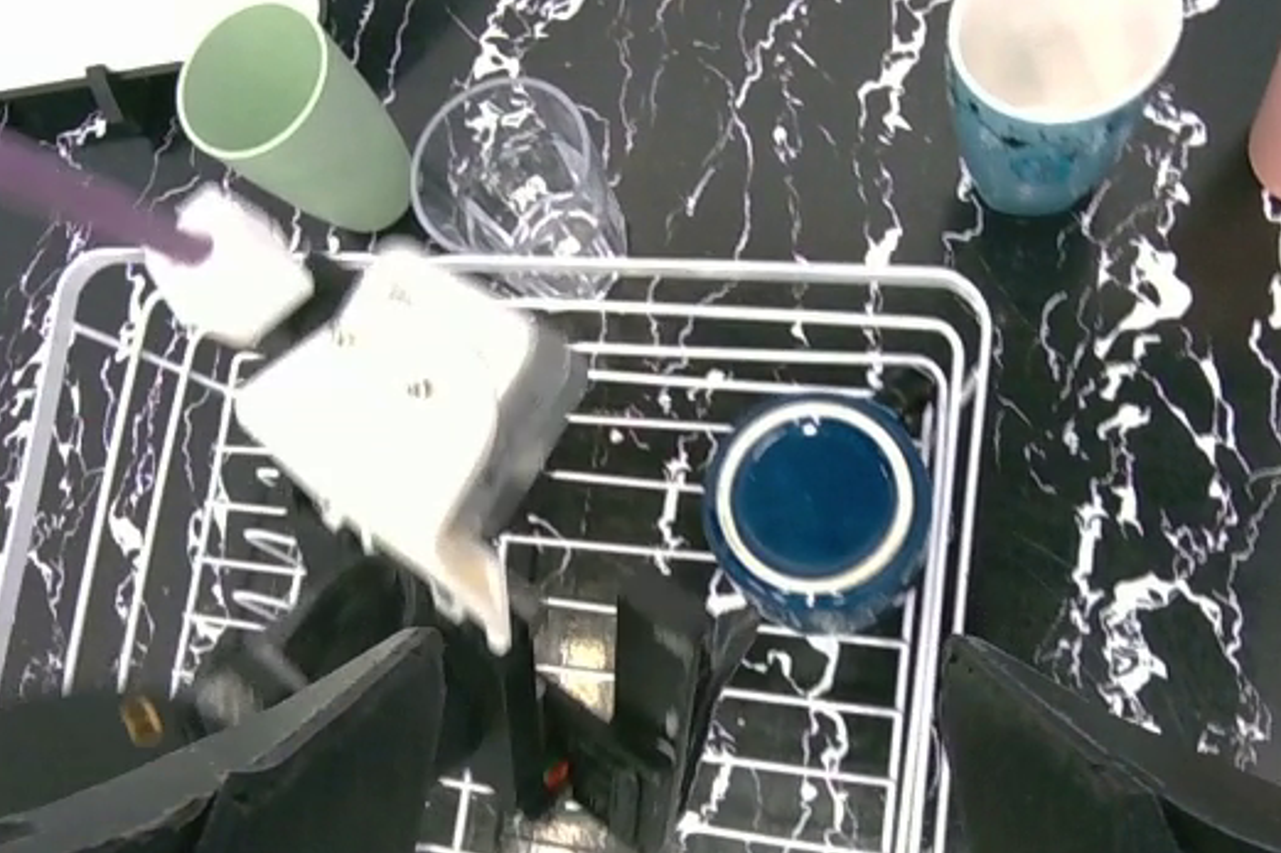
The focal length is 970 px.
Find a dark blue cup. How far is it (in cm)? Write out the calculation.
Position in the image: (815, 507)
Opposite edges: (701, 513), (930, 513)
Span in the image = 930 − 701 = 229 px
Actual span ≈ 8.1 cm
Depth = focal length × actual span ÷ span in the image = 970 × 8.1 ÷ 229 = 34.3 cm
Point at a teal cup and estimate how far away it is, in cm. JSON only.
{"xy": [1060, 47], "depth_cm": 39.0}
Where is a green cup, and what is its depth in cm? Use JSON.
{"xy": [269, 97], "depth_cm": 47.4}
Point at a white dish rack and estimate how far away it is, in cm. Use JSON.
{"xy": [977, 428], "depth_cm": 39.4}
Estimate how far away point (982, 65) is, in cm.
38.5
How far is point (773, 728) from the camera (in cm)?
43.9
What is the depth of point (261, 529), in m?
0.52
